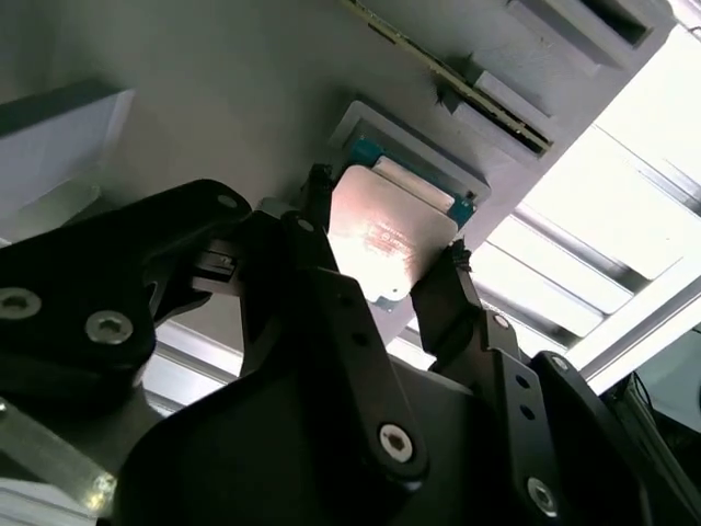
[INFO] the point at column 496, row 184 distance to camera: 6.4 in
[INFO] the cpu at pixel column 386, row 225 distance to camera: 5.6 in
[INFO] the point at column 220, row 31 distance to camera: 5.5 in
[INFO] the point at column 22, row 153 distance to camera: 4.5 in
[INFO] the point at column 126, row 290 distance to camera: 2.8 in
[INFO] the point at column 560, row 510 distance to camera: 2.5 in
